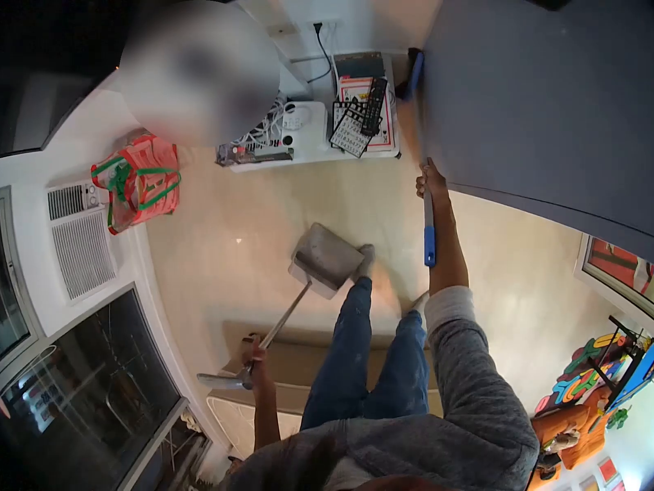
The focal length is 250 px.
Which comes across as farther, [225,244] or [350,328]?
[225,244]

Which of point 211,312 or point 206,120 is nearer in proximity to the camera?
point 206,120

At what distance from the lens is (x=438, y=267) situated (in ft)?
1.36

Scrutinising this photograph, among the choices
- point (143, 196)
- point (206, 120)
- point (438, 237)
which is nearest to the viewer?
point (438, 237)

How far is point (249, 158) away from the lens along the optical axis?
0.85m

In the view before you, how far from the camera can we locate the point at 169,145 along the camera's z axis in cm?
95.9

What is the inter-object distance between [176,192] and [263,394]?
40.15 inches

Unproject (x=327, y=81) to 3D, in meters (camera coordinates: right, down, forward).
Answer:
(-0.007, -0.583, 0.759)

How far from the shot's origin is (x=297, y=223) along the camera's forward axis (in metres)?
1.07

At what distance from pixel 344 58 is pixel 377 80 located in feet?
0.59

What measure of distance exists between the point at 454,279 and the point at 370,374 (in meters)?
0.40

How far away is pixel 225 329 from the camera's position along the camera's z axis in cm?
131.4

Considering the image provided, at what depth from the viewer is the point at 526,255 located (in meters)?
0.91

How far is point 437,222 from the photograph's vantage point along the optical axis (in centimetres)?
45.3

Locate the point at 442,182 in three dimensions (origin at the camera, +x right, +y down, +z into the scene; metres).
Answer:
(0.248, -0.137, 0.493)

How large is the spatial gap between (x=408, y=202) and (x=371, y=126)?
356mm

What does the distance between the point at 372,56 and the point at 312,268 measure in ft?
2.71

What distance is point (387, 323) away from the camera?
3.510ft

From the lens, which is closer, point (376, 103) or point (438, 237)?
point (438, 237)

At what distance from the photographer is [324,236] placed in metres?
1.03

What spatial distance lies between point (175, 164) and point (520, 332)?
1.89 metres

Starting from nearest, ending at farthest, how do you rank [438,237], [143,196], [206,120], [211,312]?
[438,237] → [143,196] → [206,120] → [211,312]

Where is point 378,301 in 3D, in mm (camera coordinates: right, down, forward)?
(223, 248, 1072)
